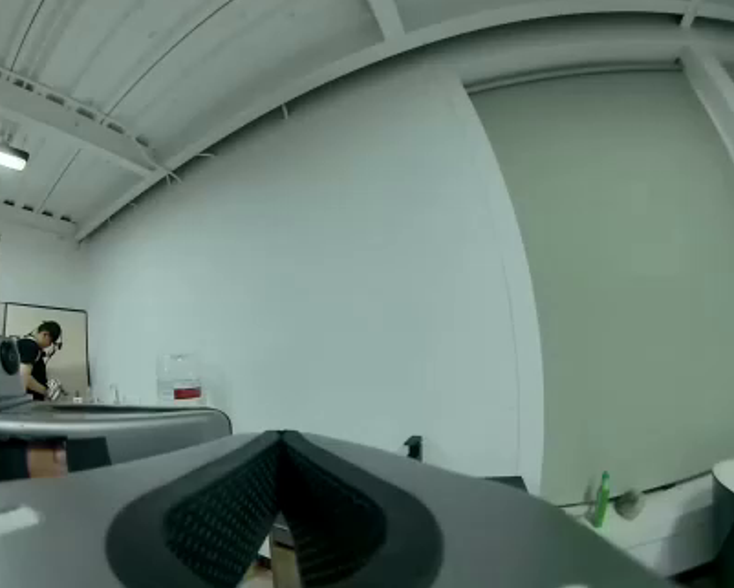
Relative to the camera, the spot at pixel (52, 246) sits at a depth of 75.2 in.
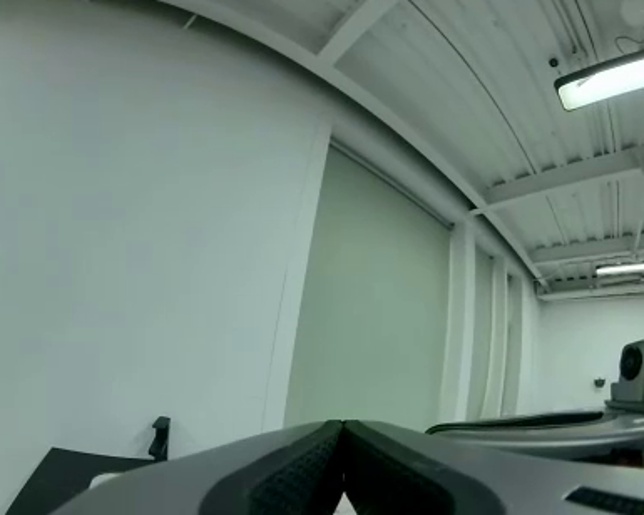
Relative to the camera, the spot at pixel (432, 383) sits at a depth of 73.7 in.
